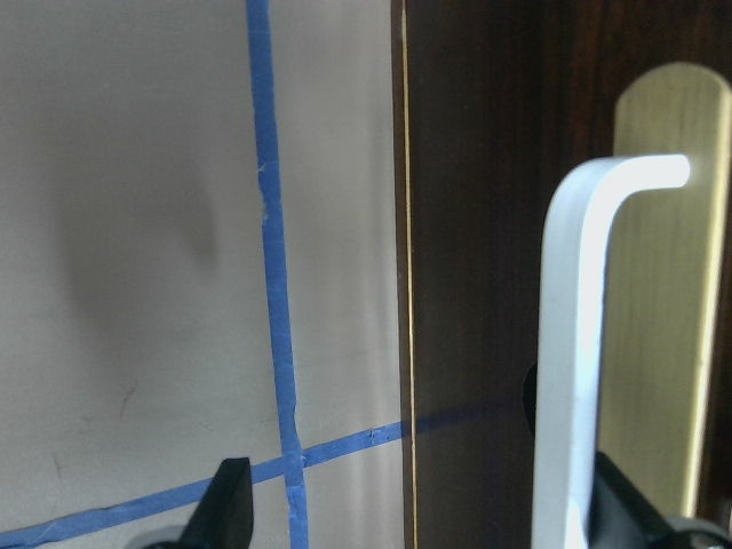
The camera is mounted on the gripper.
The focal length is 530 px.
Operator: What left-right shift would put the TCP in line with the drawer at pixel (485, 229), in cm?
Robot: 3.2 cm to the right
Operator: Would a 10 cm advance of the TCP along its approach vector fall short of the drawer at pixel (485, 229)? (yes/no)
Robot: no
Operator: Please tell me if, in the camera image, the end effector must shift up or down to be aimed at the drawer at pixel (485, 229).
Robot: up
